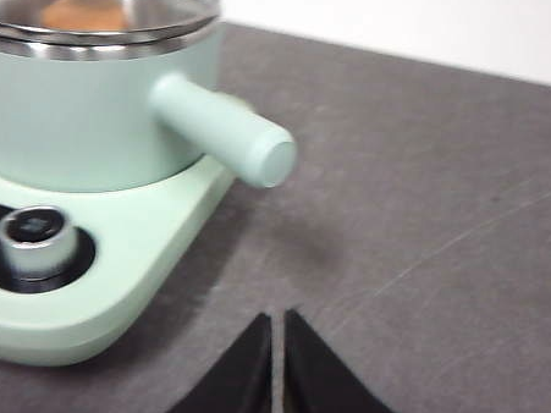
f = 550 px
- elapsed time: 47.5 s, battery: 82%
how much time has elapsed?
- 47.5 seconds have elapsed.
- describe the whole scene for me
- a pale green pot with a stubby handle and a see-through lid sits on a matching base with a silver knob, over on the left. something orange shows through the lid. the rest is mostly a dark grey surface with a faint light line across it, and the dark tips of a gripper poke in at the bottom.
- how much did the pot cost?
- can't tell from a photo
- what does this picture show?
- a mint green pot on a matching base with a knob, sitting on a grey surface with dark gripper tips in front.
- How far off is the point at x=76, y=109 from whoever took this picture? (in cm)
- Estimated at 28.3 cm.
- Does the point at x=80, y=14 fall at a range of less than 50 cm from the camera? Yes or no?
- Yes.
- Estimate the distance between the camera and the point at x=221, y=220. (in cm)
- It's about 39.9 cm away.
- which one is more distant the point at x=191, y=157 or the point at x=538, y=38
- My answer is the point at x=538, y=38.
